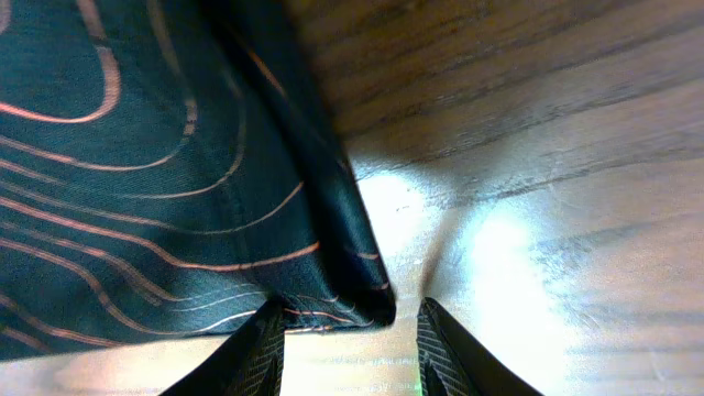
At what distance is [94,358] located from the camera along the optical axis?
5.93 inches

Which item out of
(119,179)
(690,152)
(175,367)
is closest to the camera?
(690,152)

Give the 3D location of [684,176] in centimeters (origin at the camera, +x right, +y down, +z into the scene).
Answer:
(6.2, -0.4, 6.5)

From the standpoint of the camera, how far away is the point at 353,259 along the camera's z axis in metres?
0.09

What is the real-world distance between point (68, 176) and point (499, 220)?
0.10 m

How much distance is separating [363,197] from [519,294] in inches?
2.02

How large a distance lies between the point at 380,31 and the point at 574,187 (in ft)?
0.16

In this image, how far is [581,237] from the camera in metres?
0.08

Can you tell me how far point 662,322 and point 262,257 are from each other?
107 millimetres

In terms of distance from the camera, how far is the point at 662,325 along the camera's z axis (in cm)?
9.5

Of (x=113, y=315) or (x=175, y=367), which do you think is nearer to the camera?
(x=113, y=315)

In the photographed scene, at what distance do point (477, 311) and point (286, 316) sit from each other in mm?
56

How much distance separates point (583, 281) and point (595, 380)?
0.06 metres

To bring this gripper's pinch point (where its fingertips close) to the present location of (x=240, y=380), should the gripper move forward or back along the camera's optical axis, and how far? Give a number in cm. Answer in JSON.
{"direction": "back", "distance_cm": 3.5}

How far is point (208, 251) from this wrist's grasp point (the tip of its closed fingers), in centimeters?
4.2

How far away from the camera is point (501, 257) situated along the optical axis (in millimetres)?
84

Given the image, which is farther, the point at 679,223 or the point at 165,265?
the point at 165,265

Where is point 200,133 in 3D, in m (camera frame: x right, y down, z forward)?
(-0.030, -0.013, 0.072)

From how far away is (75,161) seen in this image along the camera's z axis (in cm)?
8.2

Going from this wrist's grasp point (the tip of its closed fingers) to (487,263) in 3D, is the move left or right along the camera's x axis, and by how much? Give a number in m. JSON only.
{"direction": "right", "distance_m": 0.034}

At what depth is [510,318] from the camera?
0.330 ft

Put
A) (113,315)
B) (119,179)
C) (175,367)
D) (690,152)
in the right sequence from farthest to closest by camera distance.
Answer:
1. (175,367)
2. (113,315)
3. (119,179)
4. (690,152)

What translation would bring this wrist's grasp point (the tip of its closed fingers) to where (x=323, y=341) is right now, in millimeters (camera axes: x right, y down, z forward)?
(-8, 14, 26)

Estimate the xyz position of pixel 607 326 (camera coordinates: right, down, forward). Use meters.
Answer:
(0.072, 0.036, 0.098)

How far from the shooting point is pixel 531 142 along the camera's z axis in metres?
0.06

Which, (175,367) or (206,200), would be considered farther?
(175,367)

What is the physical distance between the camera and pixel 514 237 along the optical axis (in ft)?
0.26
